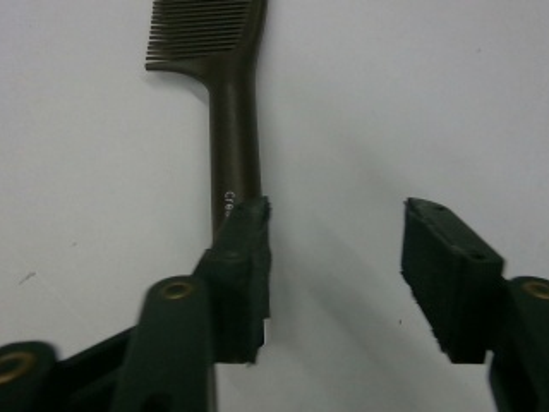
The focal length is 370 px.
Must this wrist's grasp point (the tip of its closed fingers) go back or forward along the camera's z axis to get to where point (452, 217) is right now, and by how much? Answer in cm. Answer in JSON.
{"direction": "back", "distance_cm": 2.6}

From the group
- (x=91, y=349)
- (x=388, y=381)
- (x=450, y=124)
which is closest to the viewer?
(x=91, y=349)

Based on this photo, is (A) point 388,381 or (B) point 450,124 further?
(B) point 450,124

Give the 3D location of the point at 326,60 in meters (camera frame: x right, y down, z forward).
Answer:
(0.024, -0.066, 0.168)

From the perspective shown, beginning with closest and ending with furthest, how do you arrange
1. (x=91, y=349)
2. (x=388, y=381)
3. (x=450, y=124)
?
(x=91, y=349)
(x=388, y=381)
(x=450, y=124)

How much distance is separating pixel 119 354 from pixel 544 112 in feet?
0.641

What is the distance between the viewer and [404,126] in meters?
0.161

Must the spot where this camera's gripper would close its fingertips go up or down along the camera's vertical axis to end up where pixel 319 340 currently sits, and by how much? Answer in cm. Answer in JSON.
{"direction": "down", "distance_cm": 4.5}

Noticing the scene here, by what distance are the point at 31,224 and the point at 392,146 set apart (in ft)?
0.483

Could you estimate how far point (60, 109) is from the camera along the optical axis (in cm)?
16.1

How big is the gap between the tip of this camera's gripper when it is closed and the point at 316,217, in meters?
0.040

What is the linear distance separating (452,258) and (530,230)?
110 mm

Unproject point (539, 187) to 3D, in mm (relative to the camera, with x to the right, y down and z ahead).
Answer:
(118, -8, 156)

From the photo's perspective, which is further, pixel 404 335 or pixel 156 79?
pixel 156 79

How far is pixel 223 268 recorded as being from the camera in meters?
0.072

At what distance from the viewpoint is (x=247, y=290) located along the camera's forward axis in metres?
0.071

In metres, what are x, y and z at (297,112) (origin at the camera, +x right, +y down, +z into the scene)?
(0.010, -0.041, 0.162)

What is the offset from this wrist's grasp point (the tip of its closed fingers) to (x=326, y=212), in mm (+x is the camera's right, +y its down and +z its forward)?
(3, -4, 41)

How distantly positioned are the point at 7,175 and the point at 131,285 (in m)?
0.066

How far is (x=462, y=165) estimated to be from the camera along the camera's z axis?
0.517 feet

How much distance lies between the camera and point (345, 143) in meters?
0.159

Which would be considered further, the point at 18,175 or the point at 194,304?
the point at 18,175

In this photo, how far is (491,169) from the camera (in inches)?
6.20

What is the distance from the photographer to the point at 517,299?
62 millimetres

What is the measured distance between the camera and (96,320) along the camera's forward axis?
0.142 meters

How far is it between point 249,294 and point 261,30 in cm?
13.4

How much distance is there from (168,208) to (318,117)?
0.073 meters
